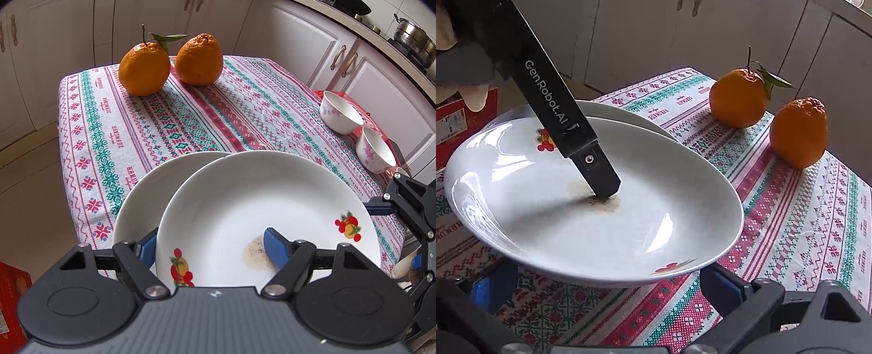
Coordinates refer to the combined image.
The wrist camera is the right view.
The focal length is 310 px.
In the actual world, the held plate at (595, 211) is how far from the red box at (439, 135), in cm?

Approximately 68.8 centimeters

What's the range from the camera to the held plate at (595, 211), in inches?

Approximately 6.6 inches

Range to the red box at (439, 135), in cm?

Approximately 63.5 centimeters

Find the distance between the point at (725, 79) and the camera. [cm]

Approximately 39.2 centimeters

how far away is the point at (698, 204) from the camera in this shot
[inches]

Approximately 7.0 inches

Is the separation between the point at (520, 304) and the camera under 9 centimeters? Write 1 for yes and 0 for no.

0

